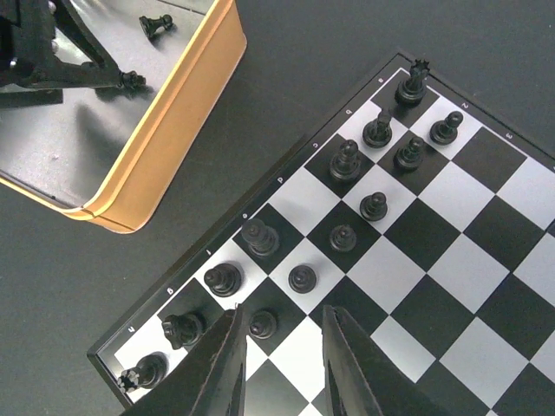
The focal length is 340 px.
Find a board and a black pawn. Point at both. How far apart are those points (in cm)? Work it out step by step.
Board: pixel (446, 279), depth ≈ 18.6 cm
Black pawn: pixel (444, 132), depth ≈ 20.1 cm
Gap across the image ≈ 8.5 cm
Depth gap = 20.1 − 18.6 = 1.5 cm
Straight-line distance = √(gap across the image² + depth gap²) = √(8.5² + 1.5²) = 8.6 cm
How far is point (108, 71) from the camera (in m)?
0.22
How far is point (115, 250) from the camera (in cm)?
22.9
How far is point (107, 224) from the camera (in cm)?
20.7
